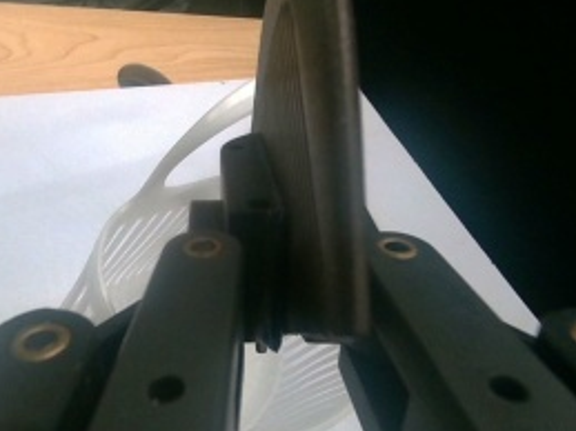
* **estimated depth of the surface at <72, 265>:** 8.8 in
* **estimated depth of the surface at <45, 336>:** 2.4 in
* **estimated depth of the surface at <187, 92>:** 13.7 in
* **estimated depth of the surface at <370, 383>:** 3.2 in
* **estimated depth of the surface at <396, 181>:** 18.3 in
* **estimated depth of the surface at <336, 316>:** 2.9 in
